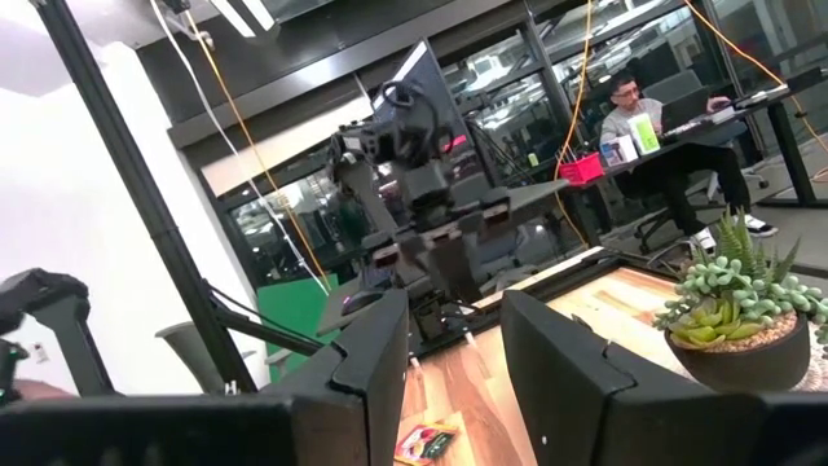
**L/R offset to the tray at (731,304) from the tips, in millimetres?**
Right by 238 mm

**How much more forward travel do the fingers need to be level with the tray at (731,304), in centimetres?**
Around 20.0 cm

